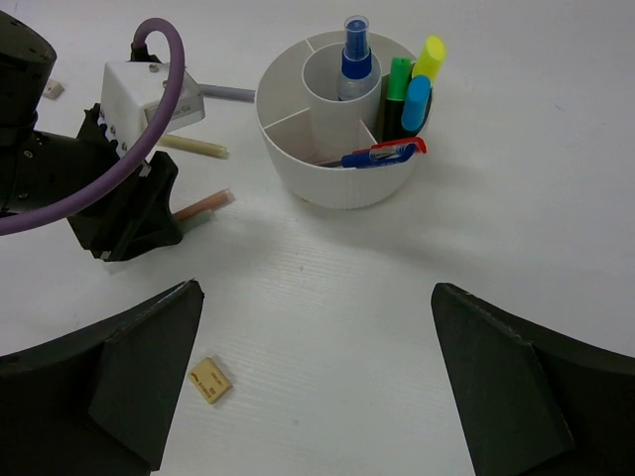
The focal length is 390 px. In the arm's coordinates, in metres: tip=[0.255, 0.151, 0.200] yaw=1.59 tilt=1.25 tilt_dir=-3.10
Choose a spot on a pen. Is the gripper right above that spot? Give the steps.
Pen: pixel (400, 68)
Spot straight below the gripper: (338, 351)
Gap right in the image ≈ 0.060 m
Gap up in the image ≈ 0.204 m
Image right, in the arm's axes = (cos(yaw), sin(yaw)) = (cos(1.59), sin(1.59)) = (-0.019, 1.000)
Image up, in the arm's axes = (-sin(yaw), cos(yaw)) = (-1.000, -0.019)
Move = gap right * image right + gap up * image up = 0.060 * (-0.019, 1.000) + 0.204 * (-1.000, -0.019) = (-0.205, 0.056) m
Target = tip + move = (0.255, 0.151) + (-0.205, 0.056) = (0.050, 0.207) m
Distance to move = sqrt((-0.205)^2 + 0.056^2) = 0.213 m
Lined up (within 0.02 m)? 0.213 >= 0.02, so no
